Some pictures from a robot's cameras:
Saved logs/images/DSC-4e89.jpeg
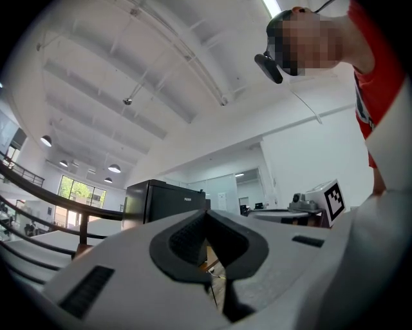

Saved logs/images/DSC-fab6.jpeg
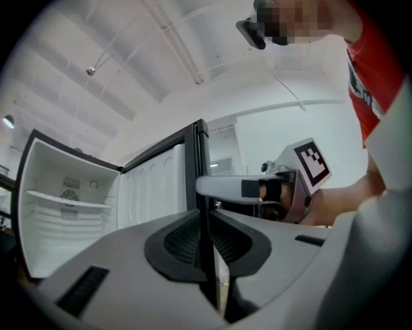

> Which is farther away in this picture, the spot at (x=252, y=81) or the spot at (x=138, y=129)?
the spot at (x=138, y=129)
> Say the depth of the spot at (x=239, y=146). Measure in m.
2.90 m
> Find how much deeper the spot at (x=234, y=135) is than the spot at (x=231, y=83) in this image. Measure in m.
1.94 m
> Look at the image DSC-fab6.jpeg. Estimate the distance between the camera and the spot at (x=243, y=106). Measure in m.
1.28 m
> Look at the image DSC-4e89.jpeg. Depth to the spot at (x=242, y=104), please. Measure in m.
1.97 m
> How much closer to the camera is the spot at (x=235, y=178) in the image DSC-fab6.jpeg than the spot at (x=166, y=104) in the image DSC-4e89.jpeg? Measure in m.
2.20 m
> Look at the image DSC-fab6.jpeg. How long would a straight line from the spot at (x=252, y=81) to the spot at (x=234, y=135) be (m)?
2.16 m
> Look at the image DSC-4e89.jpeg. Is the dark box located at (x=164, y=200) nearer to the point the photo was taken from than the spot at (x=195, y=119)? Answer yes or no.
yes
